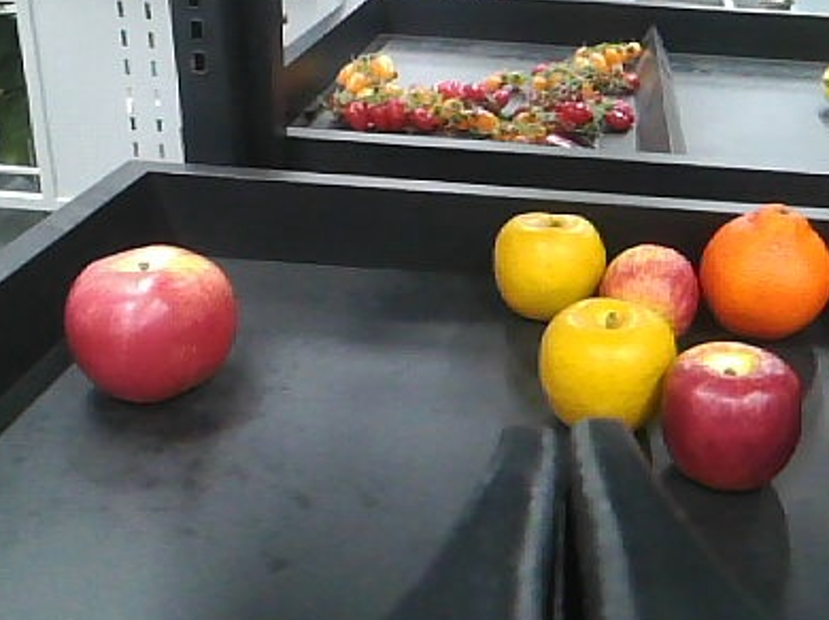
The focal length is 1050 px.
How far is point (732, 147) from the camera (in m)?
1.170
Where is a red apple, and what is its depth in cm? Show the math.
Pixel: (151, 313)
Edge pixels: (129, 252), (176, 393)
Size in the image = √((176 - 129)² + (393 - 252)²) = 149 px
Actual size ≈ 8.8 cm
Depth = focal length · actual size / size in the image = 1050 · 8.8 / 149 = 62.0 cm
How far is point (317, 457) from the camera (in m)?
0.591
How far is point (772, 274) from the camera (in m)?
0.723
